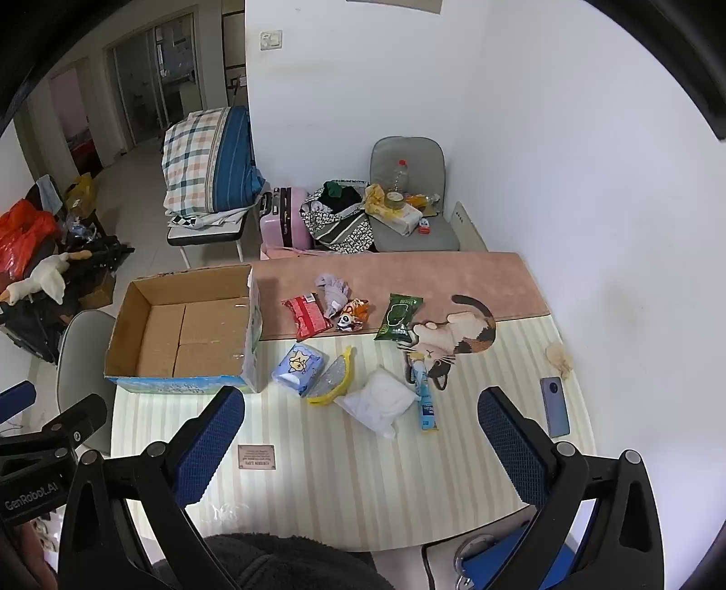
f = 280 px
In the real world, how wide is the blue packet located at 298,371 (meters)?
0.079 meters.
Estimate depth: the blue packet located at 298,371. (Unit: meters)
0.534 meters.
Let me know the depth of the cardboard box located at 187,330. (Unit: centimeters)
57.5 centimeters.
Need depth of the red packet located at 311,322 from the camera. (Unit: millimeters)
597 millimeters.
